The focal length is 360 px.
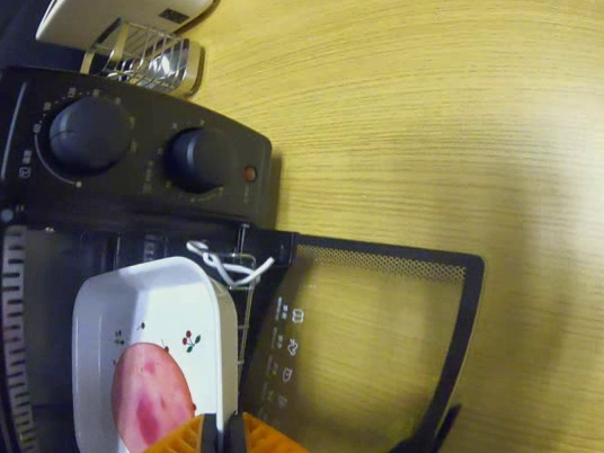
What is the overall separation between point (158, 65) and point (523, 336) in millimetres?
376

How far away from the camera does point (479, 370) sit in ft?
0.480

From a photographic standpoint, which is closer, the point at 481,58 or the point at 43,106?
the point at 43,106

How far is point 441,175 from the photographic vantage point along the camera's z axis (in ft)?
0.582

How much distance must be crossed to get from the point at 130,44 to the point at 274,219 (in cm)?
26.7

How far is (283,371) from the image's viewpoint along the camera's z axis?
20.4 centimetres

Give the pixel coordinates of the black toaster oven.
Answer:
[126,157]

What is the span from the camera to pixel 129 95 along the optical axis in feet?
0.470

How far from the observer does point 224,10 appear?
1.014ft

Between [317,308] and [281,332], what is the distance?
3.2cm

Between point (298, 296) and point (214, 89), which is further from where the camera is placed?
point (214, 89)

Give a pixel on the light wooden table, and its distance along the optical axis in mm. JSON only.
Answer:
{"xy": [509, 134], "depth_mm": 158}

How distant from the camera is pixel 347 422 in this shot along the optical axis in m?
0.175

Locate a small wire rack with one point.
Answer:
(143,55)

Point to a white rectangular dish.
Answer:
[154, 326]

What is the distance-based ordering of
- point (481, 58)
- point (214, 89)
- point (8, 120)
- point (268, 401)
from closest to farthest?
point (8, 120)
point (481, 58)
point (268, 401)
point (214, 89)

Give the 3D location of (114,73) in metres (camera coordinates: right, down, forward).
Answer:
(-0.176, -0.184, 0.299)

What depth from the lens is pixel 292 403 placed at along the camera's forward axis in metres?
0.195

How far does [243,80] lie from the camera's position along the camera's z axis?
270 millimetres

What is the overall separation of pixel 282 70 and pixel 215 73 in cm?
7.8

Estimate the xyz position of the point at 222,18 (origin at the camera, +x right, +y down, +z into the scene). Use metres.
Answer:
(-0.066, -0.249, 0.308)
